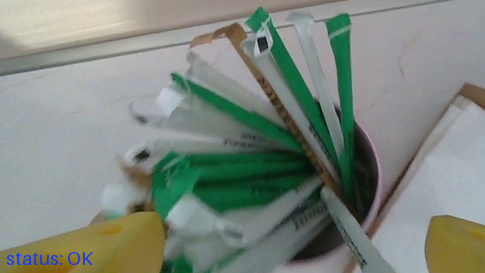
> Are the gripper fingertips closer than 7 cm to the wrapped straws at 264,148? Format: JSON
{"result": false}
